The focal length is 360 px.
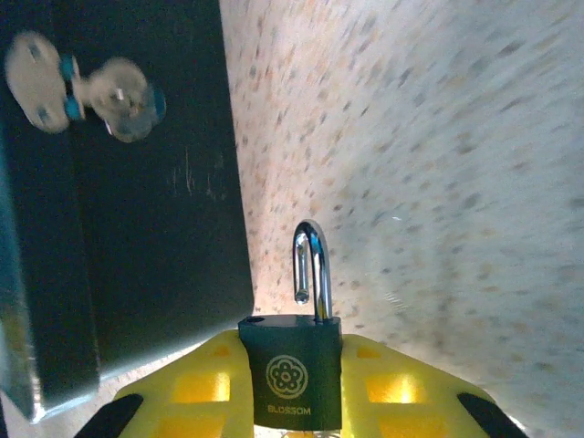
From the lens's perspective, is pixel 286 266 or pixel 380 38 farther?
pixel 286 266

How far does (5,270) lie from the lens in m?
0.088

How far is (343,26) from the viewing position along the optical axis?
0.342 feet

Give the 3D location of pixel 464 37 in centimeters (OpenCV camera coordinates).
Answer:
(4.1, -4.4, 8.4)

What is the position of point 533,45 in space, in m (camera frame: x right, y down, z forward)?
(0.051, -0.038, 0.075)

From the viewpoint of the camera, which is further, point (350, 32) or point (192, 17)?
point (192, 17)

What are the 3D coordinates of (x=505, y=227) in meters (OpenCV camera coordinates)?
(0.049, 0.001, 0.082)

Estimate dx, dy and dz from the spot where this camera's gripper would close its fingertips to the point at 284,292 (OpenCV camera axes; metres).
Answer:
(-0.005, -0.009, 0.038)

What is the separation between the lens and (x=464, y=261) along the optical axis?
0.089 meters

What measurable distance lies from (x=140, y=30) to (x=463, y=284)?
120 mm

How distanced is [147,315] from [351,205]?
71 mm

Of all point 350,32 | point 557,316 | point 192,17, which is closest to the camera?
point 557,316

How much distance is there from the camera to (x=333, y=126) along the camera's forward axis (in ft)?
0.361

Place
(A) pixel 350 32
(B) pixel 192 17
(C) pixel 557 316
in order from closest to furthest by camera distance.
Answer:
(C) pixel 557 316, (A) pixel 350 32, (B) pixel 192 17

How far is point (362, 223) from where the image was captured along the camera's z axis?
0.351ft

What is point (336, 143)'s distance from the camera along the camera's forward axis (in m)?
0.110

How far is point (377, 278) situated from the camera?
0.106 meters

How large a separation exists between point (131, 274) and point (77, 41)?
66mm

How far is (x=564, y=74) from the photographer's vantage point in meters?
0.072

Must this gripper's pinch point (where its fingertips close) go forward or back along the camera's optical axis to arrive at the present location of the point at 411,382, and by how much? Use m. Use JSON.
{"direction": "back", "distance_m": 0.022}

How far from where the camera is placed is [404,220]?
0.322ft

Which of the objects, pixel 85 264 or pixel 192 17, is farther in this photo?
pixel 192 17

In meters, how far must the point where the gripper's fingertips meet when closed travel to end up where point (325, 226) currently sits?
0.041

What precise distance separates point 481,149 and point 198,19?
108 mm

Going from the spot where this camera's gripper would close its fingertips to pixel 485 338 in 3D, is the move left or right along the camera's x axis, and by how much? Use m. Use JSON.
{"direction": "right", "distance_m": 0.046}

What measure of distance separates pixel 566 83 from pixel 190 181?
105 millimetres
